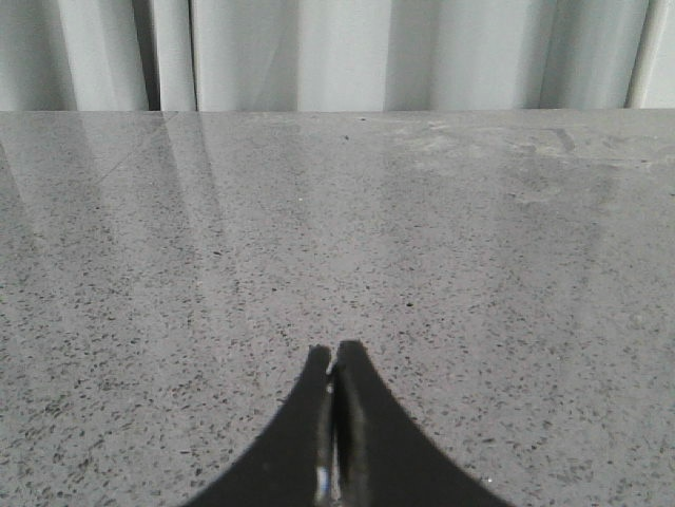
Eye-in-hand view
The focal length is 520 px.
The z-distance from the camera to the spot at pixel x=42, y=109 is 0.67 metres.
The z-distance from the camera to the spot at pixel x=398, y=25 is 0.60 metres.
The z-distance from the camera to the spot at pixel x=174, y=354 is 0.24 metres.
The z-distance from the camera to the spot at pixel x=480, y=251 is 0.33 metres.
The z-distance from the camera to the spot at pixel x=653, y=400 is 0.21 metres.
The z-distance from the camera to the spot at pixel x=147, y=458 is 0.19 metres.
